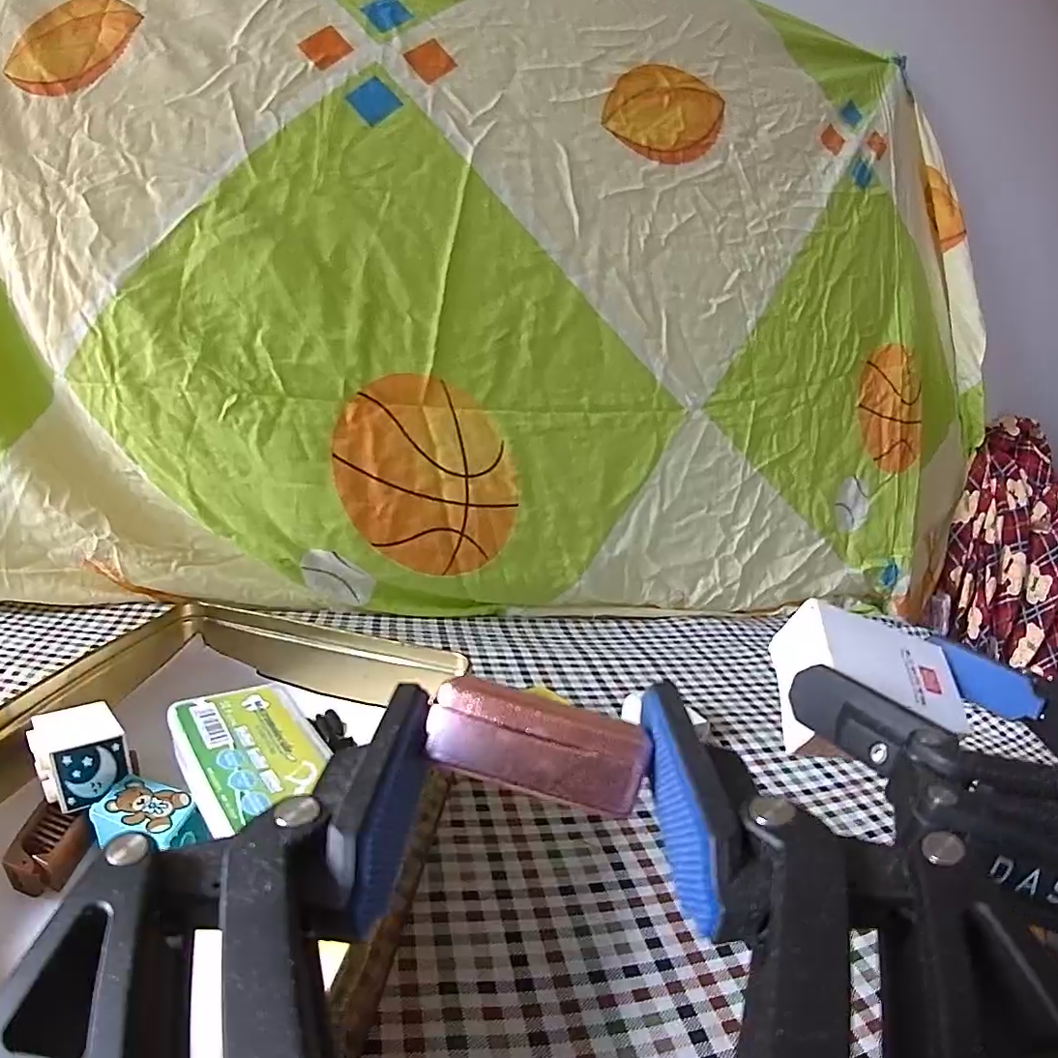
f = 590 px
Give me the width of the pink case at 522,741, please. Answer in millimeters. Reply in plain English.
The width across the pink case at 522,741 works out to 17 mm.
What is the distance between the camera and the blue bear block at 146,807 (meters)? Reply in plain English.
The camera is separated from the blue bear block at 146,807 by 0.174 m.
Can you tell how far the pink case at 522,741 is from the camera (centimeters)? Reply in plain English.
Measured from the camera, the pink case at 522,741 is 10.0 cm away.
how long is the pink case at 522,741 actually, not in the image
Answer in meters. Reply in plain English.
The physical length of the pink case at 522,741 comes to roughly 0.040 m.
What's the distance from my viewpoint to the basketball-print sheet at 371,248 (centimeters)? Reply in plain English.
From where the picture was taken, the basketball-print sheet at 371,248 is about 39.4 cm away.
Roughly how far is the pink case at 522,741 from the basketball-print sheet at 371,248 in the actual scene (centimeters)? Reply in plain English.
Straight-line distance, the pink case at 522,741 to the basketball-print sheet at 371,248: 41.2 cm.
